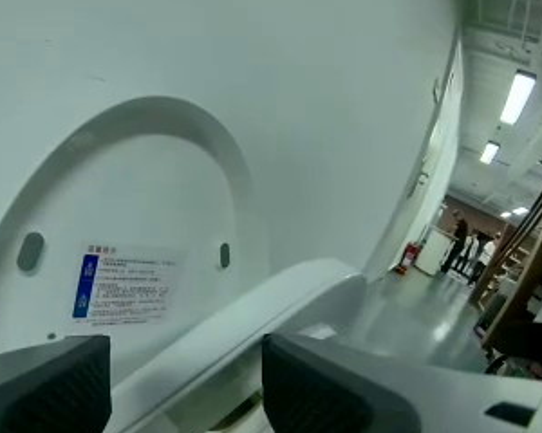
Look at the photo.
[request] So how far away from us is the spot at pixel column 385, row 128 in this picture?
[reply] roughly 109.0 cm
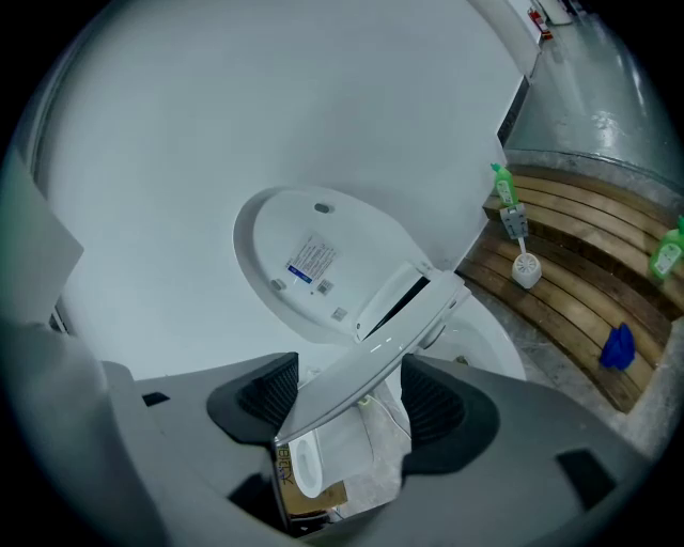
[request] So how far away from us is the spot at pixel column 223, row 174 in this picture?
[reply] roughly 36.5 cm
